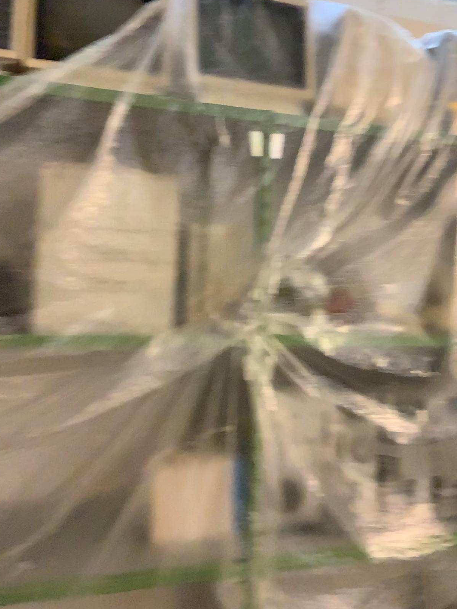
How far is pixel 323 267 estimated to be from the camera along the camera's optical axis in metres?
1.79

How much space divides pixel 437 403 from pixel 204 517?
31.6 inches

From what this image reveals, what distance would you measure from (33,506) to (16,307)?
0.51 meters

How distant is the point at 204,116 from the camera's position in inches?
65.9

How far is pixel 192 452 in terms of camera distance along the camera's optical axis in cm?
203

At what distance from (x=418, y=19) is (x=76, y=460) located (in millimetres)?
2155

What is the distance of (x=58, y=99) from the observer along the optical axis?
1660 millimetres

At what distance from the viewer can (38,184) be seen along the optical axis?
1.61 m

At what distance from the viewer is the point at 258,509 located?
1892 mm

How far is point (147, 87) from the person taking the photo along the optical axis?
1.74 meters

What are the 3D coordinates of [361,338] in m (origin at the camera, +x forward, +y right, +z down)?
(1.86, 0.41, 0.10)

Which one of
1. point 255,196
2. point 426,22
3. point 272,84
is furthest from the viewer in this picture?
point 426,22

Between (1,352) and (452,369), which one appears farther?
(452,369)

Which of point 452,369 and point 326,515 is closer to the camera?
point 452,369

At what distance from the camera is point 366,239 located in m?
1.84

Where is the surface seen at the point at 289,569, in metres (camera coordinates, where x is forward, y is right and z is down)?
(1.81, 0.18, 0.77)

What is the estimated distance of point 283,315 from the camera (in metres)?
1.84

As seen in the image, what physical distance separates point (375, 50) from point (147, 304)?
114cm

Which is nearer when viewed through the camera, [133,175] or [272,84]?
[133,175]

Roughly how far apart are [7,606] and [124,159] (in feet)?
3.86

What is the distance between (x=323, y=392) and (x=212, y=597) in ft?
2.11

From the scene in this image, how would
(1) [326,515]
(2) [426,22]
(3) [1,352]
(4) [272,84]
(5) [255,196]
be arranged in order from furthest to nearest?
1. (2) [426,22]
2. (1) [326,515]
3. (4) [272,84]
4. (5) [255,196]
5. (3) [1,352]

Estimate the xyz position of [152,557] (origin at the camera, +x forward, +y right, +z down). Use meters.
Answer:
(1.83, -0.22, 0.74)
